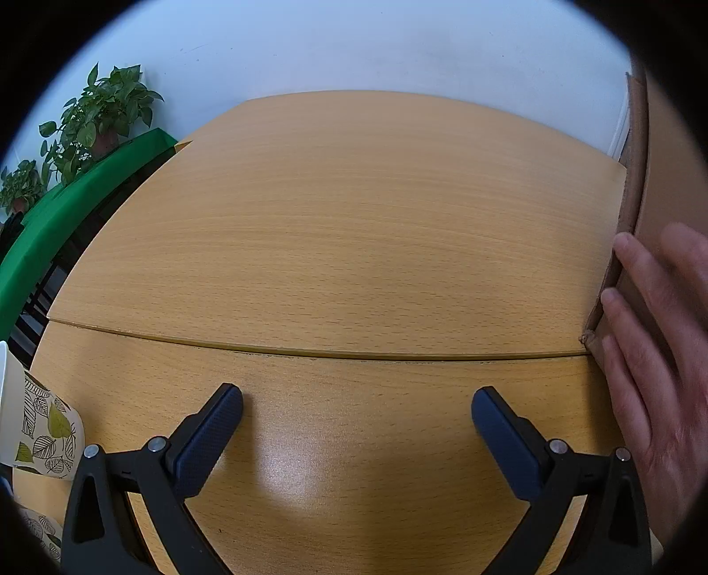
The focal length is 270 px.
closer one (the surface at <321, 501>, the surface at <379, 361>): the surface at <321, 501>
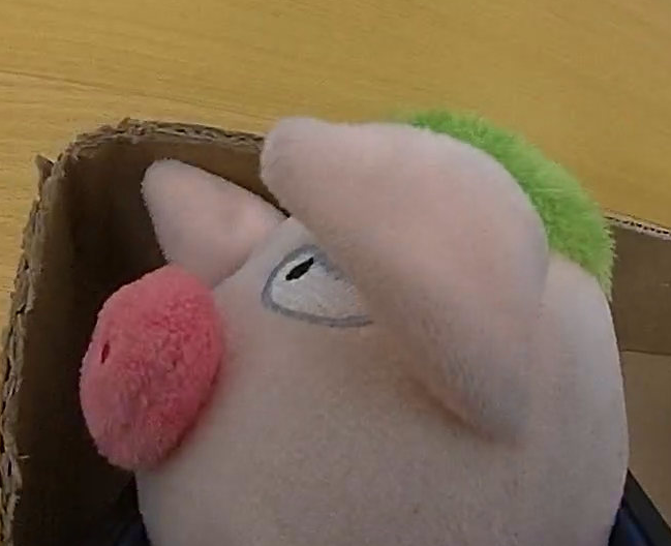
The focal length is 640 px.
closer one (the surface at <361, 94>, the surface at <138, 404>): the surface at <138, 404>
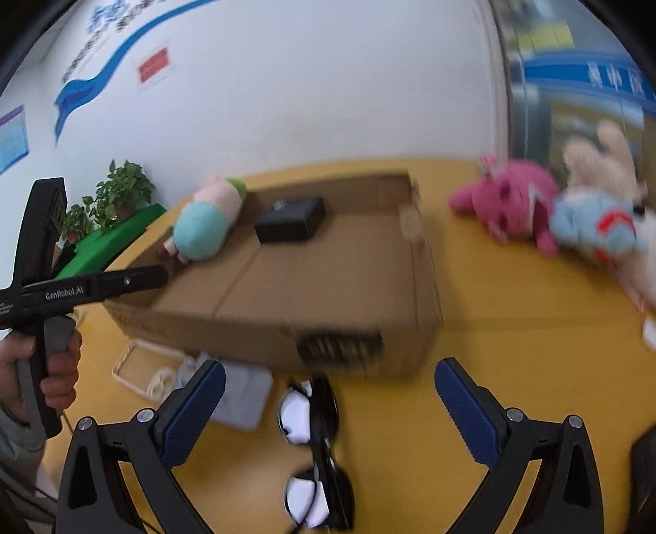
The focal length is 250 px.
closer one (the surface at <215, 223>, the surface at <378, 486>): the surface at <378, 486>
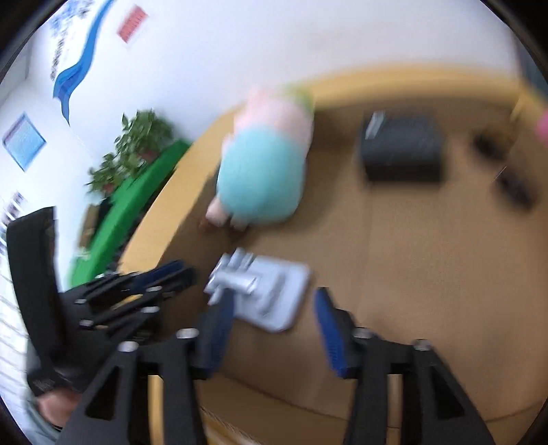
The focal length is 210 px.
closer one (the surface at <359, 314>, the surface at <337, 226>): the surface at <359, 314>
